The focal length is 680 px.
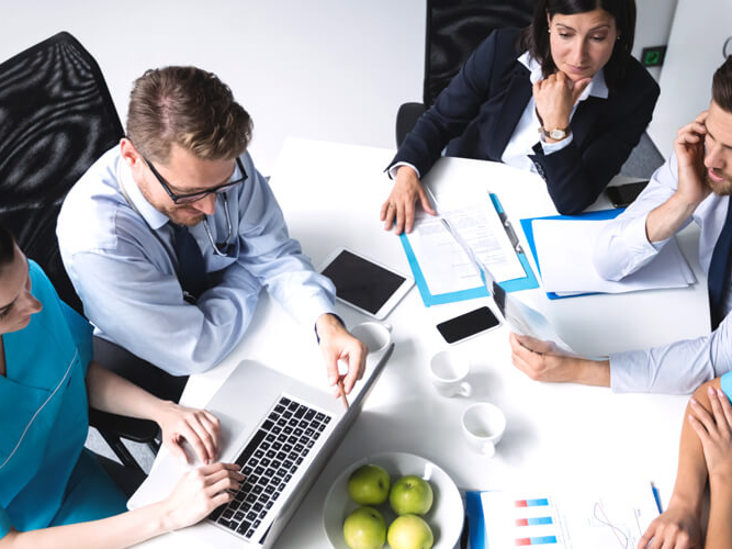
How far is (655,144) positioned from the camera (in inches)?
125

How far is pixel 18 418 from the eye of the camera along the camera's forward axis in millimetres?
1341

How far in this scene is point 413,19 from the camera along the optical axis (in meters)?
3.05

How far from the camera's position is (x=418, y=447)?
1.33 meters

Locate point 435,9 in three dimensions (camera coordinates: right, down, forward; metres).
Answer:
(0.21, -0.82, 2.08)

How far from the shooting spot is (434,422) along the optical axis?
1.36 meters

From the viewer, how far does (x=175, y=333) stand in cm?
144

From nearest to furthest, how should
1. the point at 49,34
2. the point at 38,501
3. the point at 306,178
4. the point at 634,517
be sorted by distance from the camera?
the point at 634,517, the point at 38,501, the point at 306,178, the point at 49,34

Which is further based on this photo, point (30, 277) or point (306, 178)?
point (306, 178)

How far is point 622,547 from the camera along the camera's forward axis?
1168mm

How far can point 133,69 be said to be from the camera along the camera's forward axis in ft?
9.59

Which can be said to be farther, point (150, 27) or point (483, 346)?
point (150, 27)

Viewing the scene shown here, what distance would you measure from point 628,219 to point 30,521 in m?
1.52

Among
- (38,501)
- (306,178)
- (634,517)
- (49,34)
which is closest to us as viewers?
(634,517)

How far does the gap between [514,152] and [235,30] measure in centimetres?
153

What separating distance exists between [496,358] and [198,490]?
668 millimetres

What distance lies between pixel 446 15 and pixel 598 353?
1.18 m

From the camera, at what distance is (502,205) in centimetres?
183

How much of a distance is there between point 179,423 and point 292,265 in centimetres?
46

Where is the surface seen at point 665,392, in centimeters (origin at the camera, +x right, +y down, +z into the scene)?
(63, 25, 140)

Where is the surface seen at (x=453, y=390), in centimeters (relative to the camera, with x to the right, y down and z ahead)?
(18, 24, 139)

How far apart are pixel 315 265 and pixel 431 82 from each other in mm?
916
